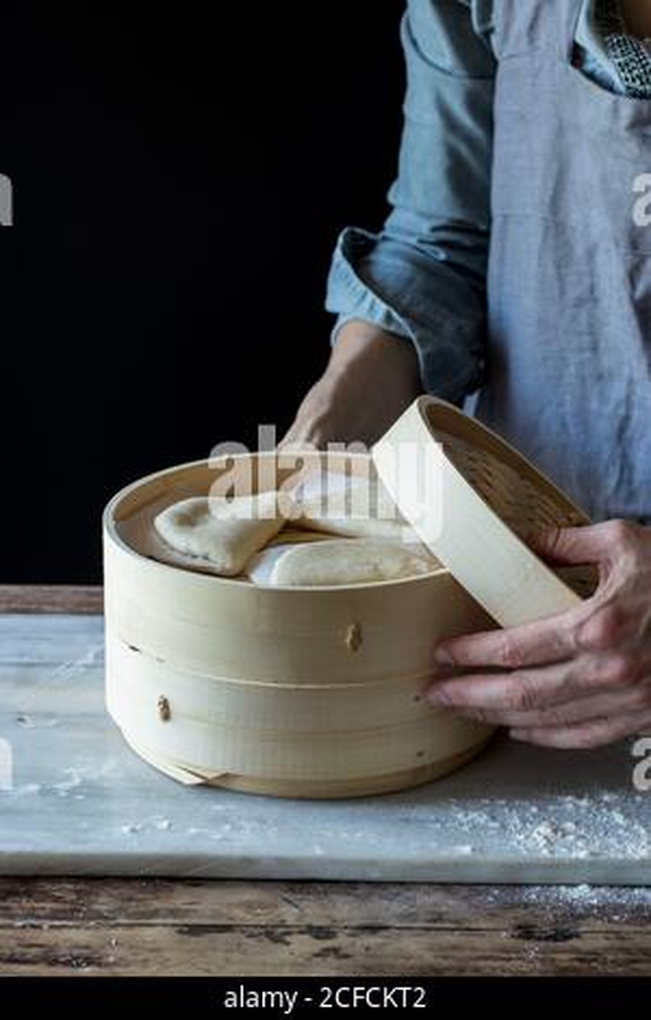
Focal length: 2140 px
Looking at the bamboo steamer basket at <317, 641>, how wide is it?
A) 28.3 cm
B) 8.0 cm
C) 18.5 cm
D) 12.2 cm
C) 18.5 cm

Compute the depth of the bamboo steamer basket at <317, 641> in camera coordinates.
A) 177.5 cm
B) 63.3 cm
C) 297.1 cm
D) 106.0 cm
D) 106.0 cm

